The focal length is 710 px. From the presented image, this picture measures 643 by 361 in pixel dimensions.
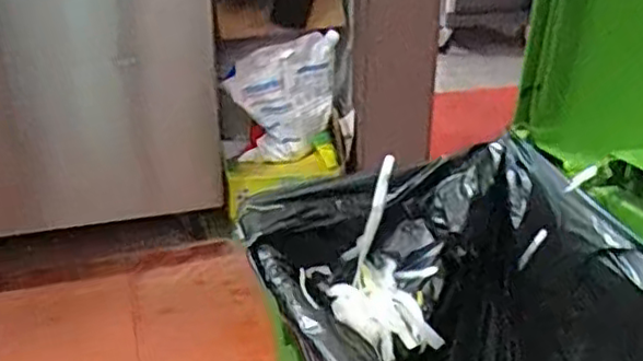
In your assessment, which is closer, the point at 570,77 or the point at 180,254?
the point at 570,77

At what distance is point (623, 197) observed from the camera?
2.194ft

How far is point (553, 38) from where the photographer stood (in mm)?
755

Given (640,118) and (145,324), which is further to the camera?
(145,324)

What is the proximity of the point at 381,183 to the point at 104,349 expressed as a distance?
95.4cm

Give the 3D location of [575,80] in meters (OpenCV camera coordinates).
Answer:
(0.272, -0.107, 0.769)

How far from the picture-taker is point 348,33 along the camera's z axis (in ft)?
5.421

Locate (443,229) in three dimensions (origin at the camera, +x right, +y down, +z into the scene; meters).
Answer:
(0.128, 0.051, 0.750)

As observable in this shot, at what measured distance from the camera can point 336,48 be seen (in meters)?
1.702

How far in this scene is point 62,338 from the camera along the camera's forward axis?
1.496 m

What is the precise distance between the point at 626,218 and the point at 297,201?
311 millimetres

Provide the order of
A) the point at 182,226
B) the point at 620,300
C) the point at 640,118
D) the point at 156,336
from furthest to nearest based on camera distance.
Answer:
the point at 182,226 → the point at 156,336 → the point at 640,118 → the point at 620,300

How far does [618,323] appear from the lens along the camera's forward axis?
0.668m

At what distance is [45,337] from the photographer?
149.4cm

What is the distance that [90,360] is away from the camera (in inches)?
55.79

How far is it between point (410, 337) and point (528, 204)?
188mm

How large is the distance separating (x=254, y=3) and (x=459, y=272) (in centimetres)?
117.4

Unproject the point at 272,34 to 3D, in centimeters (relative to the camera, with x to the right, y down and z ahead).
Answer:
(-12.9, -38.4, 186.6)

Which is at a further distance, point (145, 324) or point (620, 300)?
point (145, 324)

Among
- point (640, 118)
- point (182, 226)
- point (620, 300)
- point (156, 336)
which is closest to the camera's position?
point (620, 300)

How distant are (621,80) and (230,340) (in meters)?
1.035

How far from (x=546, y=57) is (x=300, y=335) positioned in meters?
0.427

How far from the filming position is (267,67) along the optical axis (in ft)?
5.621
